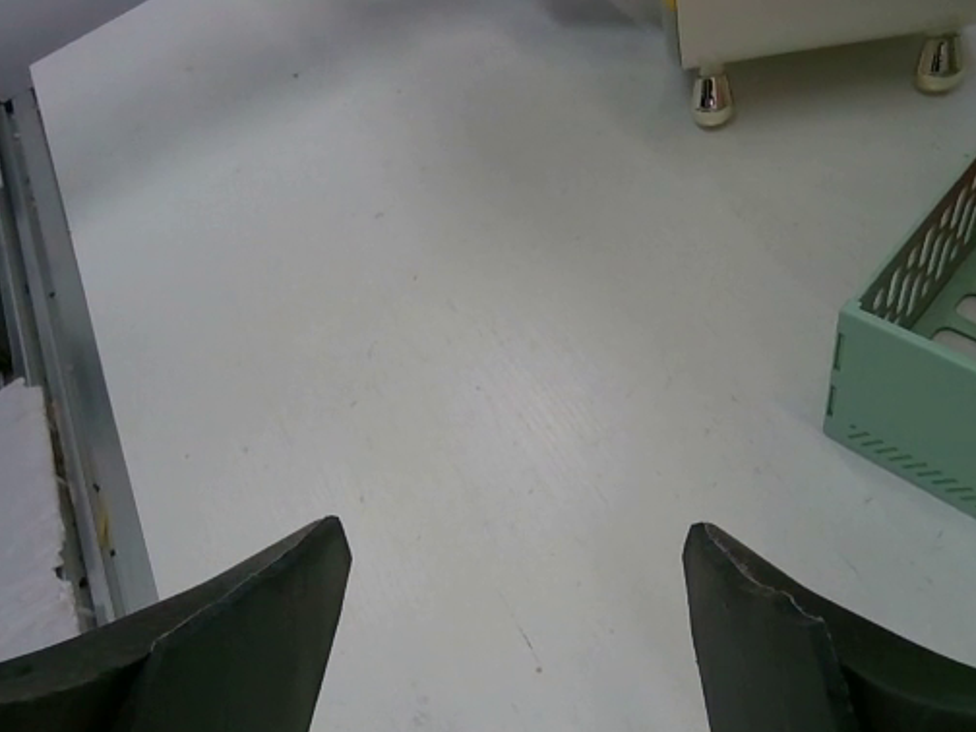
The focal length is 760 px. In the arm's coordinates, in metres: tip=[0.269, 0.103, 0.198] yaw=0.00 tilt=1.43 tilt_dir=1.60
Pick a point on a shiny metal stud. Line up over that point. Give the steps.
Shiny metal stud: at (940, 68)
Going straight down, the gripper lands at: (626, 729)
Error right in the picture ~ 0.195 m
Error up in the picture ~ 0.337 m
Picture right, in the arm's axes = (cos(yaw), sin(yaw)) = (cos(0.00), sin(0.00)) = (1.000, 0.000)
Picture up, in the arm's axes = (-sin(yaw), cos(yaw)) = (0.000, 1.000)
Move = error right * picture right + error up * picture up = 0.195 * (1.000, 0.000) + 0.337 * (0.000, 1.000) = (0.195, 0.337) m
Target = tip + move = (0.269, 0.103) + (0.195, 0.337) = (0.464, 0.440) m
Length of the move = sqrt(0.195**2 + 0.337**2) = 0.389 m
Already lined up (within 0.02 m)? 0.389 >= 0.02, so no
